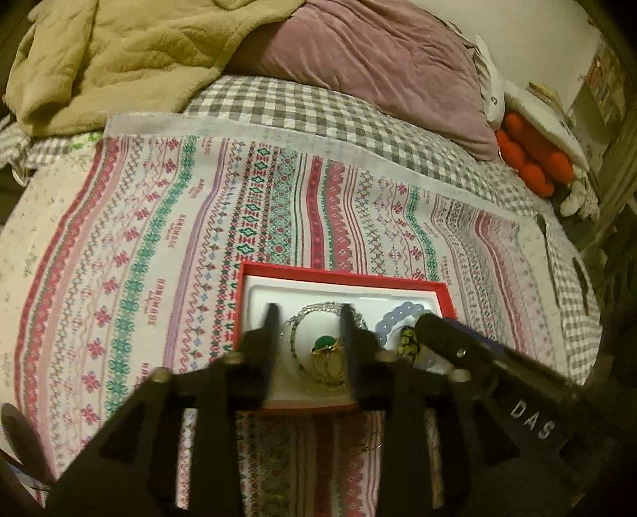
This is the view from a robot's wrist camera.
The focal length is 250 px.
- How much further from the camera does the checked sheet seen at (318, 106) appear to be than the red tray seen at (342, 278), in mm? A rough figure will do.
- The camera's distance to the checked sheet seen at (318, 106) is greater than its distance to the red tray seen at (342, 278) by 172 mm.
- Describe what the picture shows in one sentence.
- A black gripper reaches over a bed toward a red-rimmed white box of bracelets and other small items, which sits on a patterned striped cloth with a checked sheet, a pinkish pillow and a yellow blanket behind it.
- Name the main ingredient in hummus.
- Chickpeas
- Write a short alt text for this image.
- A black gripper above a red-edged box of jewellery on a bed.
